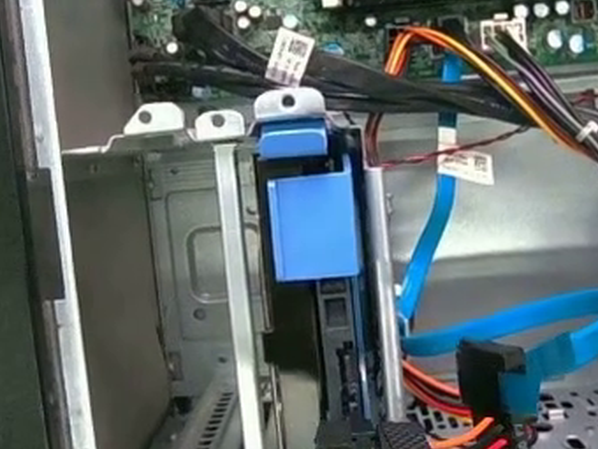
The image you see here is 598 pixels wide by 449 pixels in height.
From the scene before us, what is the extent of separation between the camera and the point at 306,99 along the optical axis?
0.172m

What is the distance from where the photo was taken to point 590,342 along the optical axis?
0.194 metres

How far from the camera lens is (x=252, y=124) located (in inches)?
6.95

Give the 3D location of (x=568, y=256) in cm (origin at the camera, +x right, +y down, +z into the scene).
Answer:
(13.0, 1.5, 33.2)

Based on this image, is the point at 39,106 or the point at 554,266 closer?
the point at 39,106

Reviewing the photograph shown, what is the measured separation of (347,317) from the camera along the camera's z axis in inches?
7.25

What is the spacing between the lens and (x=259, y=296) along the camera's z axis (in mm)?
187

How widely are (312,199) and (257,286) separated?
1.14 inches

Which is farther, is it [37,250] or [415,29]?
[415,29]

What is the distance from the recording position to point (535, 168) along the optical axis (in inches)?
12.92

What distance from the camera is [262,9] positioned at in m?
0.307

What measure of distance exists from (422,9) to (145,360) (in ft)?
0.627

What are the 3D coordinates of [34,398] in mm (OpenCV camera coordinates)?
(-62, 41, 169)

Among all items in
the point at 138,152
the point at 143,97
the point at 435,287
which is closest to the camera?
the point at 138,152

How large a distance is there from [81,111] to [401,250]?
0.168 m

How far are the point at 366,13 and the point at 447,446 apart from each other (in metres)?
0.195

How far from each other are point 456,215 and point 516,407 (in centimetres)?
15.6

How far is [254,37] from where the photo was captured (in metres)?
0.310

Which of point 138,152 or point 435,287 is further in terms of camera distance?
point 435,287

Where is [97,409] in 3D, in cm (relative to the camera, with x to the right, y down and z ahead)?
(-6.4, 5.9, 22.7)

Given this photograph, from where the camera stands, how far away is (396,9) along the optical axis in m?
0.300

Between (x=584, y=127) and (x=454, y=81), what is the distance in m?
0.051

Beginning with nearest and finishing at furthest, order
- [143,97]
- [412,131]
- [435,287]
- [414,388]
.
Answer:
[414,388] < [412,131] < [143,97] < [435,287]
